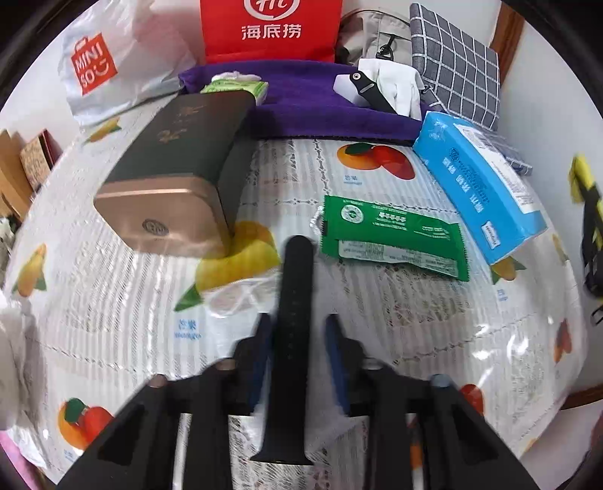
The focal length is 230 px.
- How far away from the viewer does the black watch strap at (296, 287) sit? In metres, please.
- It's about 0.130 metres away.
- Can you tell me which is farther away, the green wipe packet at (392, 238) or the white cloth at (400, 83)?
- It would be the white cloth.
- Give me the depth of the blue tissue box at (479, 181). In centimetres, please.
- Looks like 14.7 centimetres.
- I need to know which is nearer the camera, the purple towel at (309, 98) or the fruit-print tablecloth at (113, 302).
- The fruit-print tablecloth sits closer.
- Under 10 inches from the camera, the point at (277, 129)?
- yes
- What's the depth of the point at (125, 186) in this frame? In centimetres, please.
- The depth is 9.0 centimetres.
